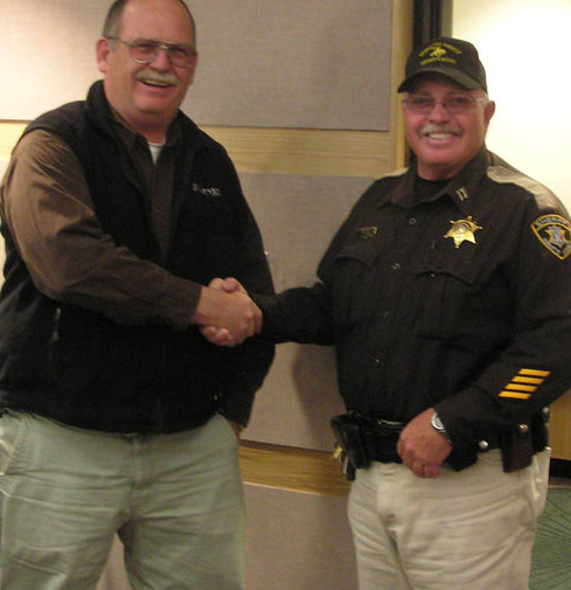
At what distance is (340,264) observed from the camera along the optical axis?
1803 mm

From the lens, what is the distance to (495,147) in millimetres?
4917

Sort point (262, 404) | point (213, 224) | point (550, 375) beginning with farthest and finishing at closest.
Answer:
1. point (262, 404)
2. point (213, 224)
3. point (550, 375)

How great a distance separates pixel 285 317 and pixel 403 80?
23.0 inches

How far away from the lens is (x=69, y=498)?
1.68 meters

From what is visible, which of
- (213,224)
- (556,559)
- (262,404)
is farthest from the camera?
(556,559)

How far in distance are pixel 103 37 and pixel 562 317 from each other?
109cm

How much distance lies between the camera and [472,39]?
4838 mm

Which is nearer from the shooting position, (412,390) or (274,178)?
(412,390)

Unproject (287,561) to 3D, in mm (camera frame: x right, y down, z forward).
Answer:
(6, 699, 2197)

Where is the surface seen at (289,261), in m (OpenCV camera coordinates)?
(0.01, -0.09, 2.10)

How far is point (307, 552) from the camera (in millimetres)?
2176

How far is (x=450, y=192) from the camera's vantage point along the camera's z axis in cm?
165

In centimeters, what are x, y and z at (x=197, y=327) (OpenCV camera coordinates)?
(-19, 7, 178)

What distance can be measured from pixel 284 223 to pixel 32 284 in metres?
0.67

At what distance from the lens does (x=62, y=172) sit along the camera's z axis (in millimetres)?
1610

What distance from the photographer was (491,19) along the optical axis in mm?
4759

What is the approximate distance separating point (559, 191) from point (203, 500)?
11.8 ft

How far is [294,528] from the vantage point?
7.15 feet

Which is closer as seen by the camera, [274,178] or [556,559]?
[274,178]

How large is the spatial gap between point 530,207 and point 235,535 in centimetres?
96

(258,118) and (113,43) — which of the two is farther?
(258,118)

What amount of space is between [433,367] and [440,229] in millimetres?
274
